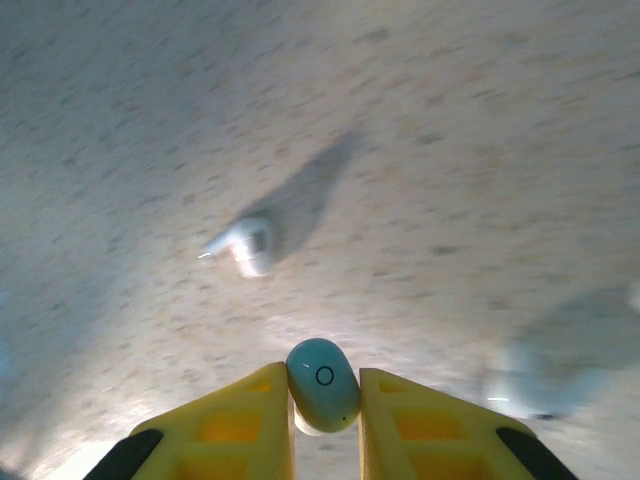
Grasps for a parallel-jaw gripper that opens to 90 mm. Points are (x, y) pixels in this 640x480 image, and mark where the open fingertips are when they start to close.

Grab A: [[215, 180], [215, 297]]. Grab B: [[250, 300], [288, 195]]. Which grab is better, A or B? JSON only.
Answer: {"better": "B", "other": "misses"}

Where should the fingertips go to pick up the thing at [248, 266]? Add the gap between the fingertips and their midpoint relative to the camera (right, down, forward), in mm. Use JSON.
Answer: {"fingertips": [[222, 243], [299, 250]], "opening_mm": 34, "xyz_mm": [-24, 1, 151]}

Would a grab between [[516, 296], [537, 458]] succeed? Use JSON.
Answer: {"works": true}

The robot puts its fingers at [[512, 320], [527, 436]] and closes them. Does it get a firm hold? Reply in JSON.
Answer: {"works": true}

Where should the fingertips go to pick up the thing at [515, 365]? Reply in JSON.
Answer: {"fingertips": [[517, 301], [537, 454]]}

